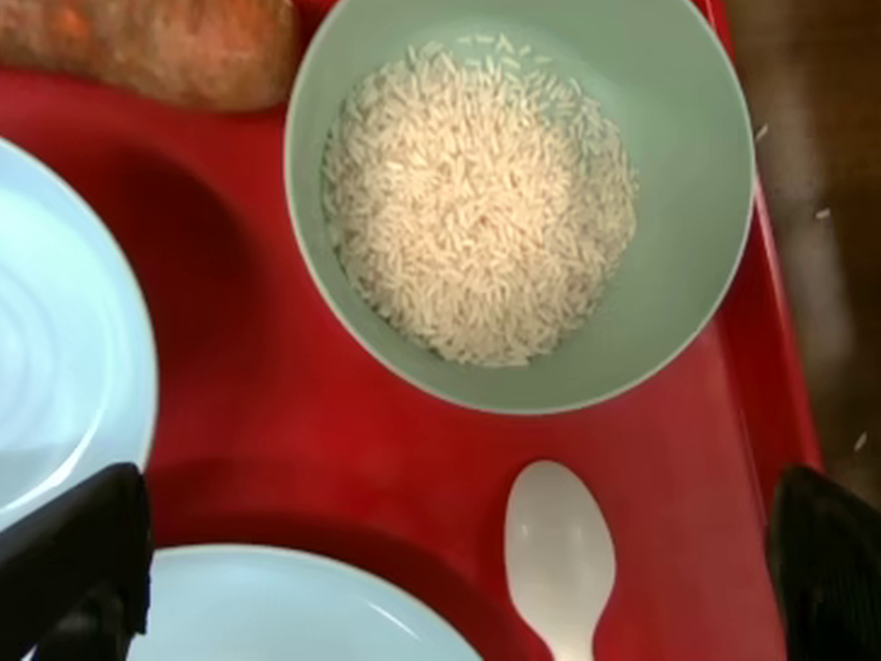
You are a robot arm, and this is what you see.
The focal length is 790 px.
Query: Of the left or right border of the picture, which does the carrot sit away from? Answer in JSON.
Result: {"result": "right"}
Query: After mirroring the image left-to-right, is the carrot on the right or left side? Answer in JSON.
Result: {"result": "right"}
